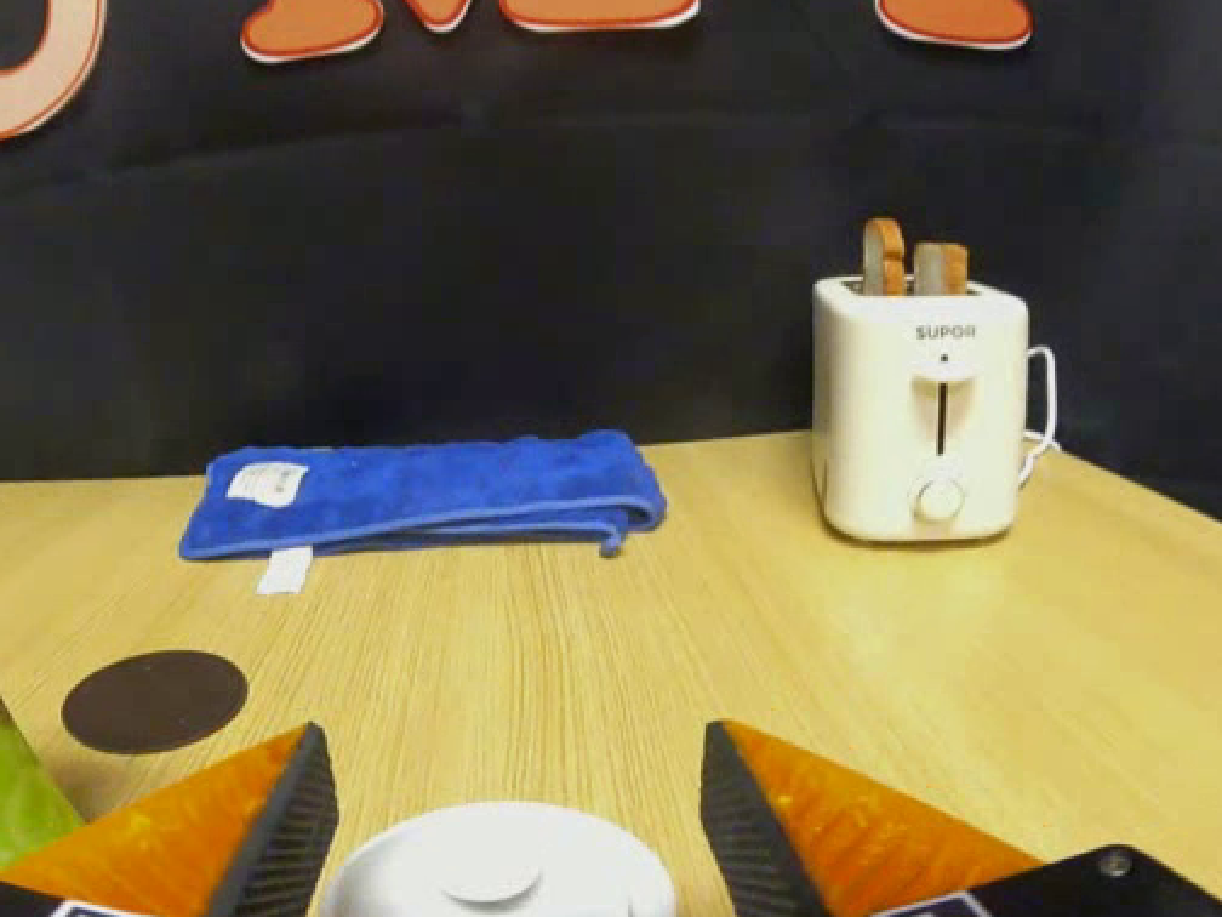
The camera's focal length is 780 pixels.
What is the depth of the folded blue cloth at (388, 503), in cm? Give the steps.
Physical size ≈ 35.3 cm
Endpoints: (193, 512), (660, 492)
Size in the image = √((660 - 193)² + (512 - 492)²) = 467 px
Depth = focal length × physical size / size in the image = 780 × 35.3 / 467 = 59.0 cm
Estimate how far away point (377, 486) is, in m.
0.57
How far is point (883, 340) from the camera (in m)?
0.42
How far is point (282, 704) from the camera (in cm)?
33.1
